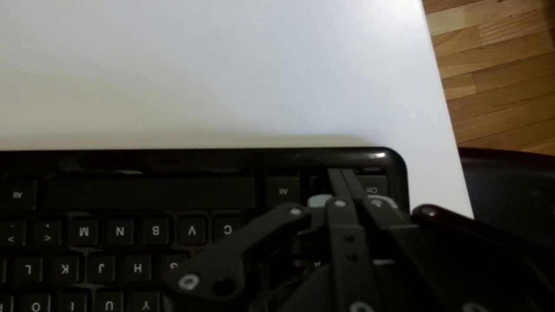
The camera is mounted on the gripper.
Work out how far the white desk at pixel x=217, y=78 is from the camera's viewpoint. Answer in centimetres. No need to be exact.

approximately 19 centimetres

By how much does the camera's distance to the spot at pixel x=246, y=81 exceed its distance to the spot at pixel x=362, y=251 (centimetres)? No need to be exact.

approximately 10 centimetres

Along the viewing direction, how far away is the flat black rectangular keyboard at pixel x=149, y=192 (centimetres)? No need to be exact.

approximately 17 centimetres

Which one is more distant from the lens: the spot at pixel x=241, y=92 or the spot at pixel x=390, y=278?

the spot at pixel x=241, y=92

